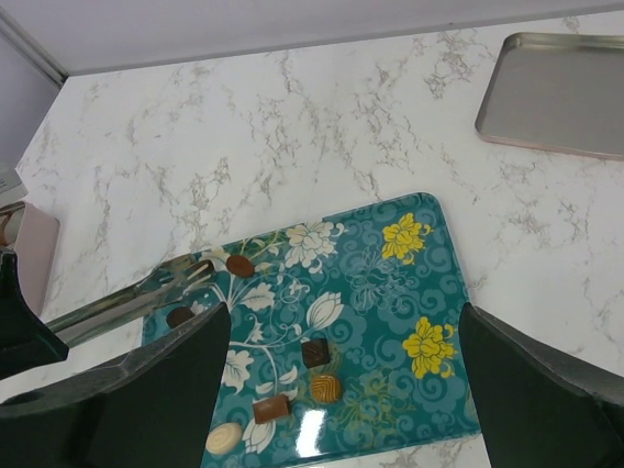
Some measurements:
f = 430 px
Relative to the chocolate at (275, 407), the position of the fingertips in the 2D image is higher.
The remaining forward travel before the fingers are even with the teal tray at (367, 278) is 212 millimeters.
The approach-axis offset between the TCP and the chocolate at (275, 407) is 82 millimeters.
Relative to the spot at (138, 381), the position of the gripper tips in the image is higher.
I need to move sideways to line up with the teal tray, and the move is 26 millimeters to the right.
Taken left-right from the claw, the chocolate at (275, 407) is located 69 millimeters to the left.
